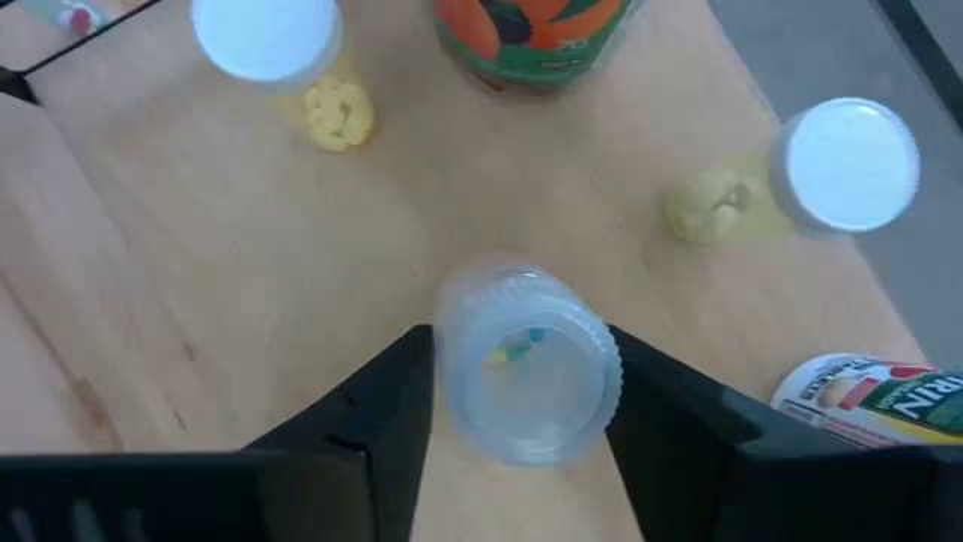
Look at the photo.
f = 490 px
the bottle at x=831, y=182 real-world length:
0.052 m
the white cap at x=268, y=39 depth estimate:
0.091 m
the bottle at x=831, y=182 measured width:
0.022 m
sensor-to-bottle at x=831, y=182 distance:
0.094 m
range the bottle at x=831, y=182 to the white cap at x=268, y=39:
0.111 m
